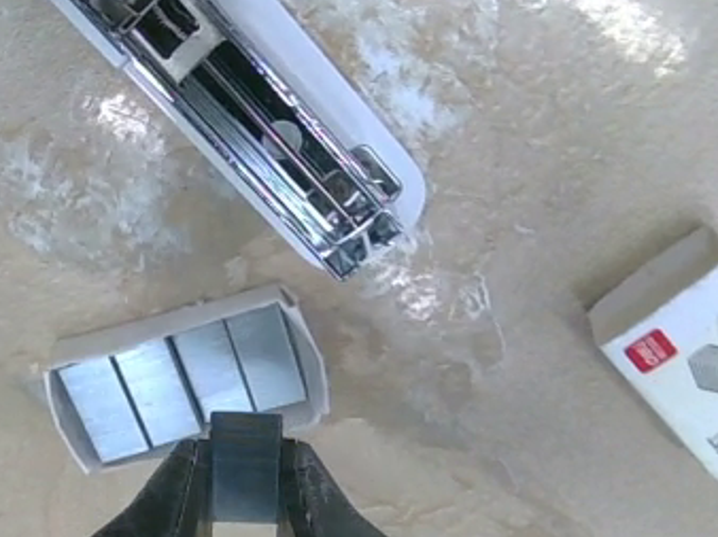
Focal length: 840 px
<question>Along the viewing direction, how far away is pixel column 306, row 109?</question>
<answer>about 14.6 centimetres</answer>
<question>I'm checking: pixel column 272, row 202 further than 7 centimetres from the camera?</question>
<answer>yes</answer>
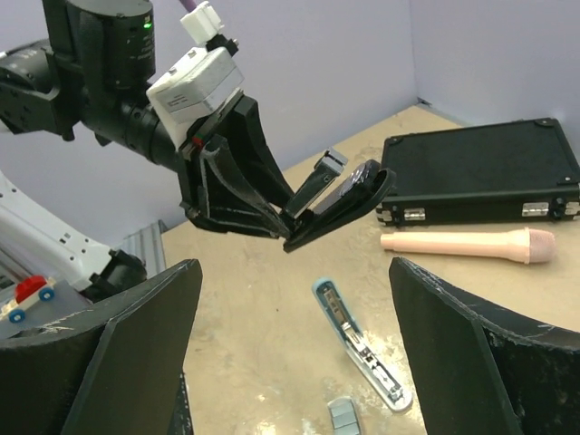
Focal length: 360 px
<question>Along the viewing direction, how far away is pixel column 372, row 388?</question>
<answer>about 43.8 centimetres</answer>
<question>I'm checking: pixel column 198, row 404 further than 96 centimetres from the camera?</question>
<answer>no</answer>
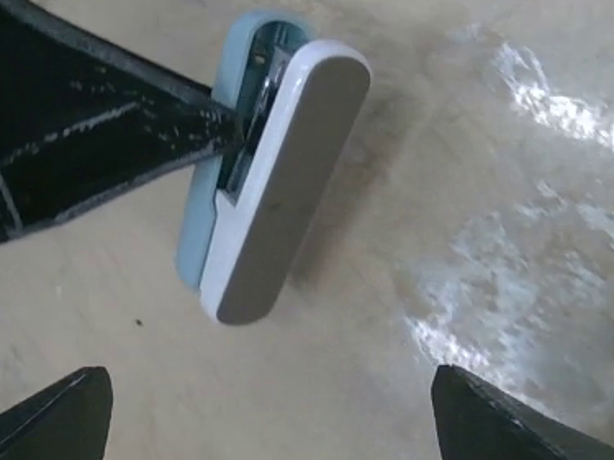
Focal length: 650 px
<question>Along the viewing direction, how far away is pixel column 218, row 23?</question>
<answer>about 31.3 centimetres</answer>
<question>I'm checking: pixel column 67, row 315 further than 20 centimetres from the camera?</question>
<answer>yes</answer>
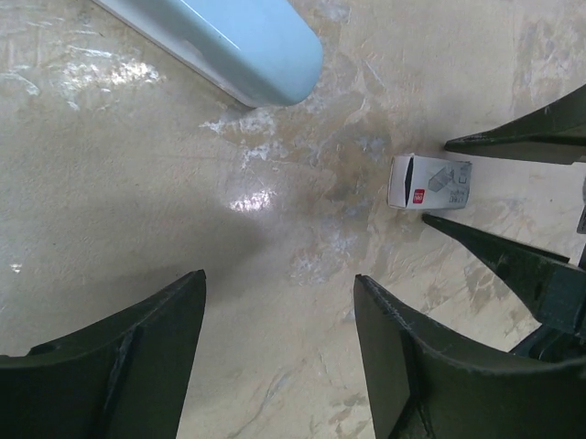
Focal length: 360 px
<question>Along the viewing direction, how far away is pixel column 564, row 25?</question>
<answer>about 27.5 centimetres</answer>
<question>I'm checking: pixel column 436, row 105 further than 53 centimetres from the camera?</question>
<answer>no</answer>
